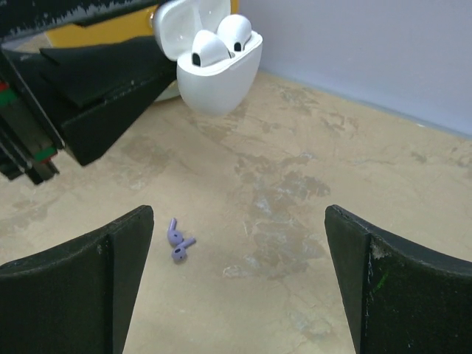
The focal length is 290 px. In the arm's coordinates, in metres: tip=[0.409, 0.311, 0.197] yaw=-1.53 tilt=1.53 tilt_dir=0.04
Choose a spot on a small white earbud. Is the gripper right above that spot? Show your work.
Small white earbud: at (234, 29)
Where the gripper would land: (236, 301)
Gap right in the image ≈ -0.002 m
Gap up in the image ≈ 0.050 m
Image right, in the arm's axes = (cos(yaw), sin(yaw)) = (cos(-1.53), sin(-1.53)) = (0.041, -0.999)
Image up, in the arm's axes = (-sin(yaw), cos(yaw)) = (0.999, 0.041)
Move = gap right × image right + gap up × image up = -0.002 × (0.041, -0.999) + 0.050 × (0.999, 0.041) = (0.050, 0.004) m
Goal = tip + move = (0.409, 0.311) + (0.050, 0.004) = (0.459, 0.315) m
Distance to move = √(0.050² + 0.004²) = 0.050 m
Lined up (within 0.02 m)? 0.050 ≥ 0.02, so no
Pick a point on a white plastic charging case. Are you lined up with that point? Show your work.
White plastic charging case: at (214, 88)
Where the gripper would land: (236, 301)
Gap right in the image ≈ -0.010 m
Gap up in the image ≈ 0.025 m
Image right, in the arm's axes = (cos(yaw), sin(yaw)) = (cos(-1.53), sin(-1.53)) = (0.041, -0.999)
Image up, in the arm's axes = (-sin(yaw), cos(yaw)) = (0.999, 0.041)
Move = gap right × image right + gap up × image up = -0.010 × (0.041, -0.999) + 0.025 × (0.999, 0.041) = (0.025, 0.011) m
Goal = tip + move = (0.409, 0.311) + (0.025, 0.011) = (0.434, 0.322) m
Distance to move = √(0.025² + 0.011²) = 0.027 m
Lined up (within 0.02 m)? 0.027 ≥ 0.02, so no
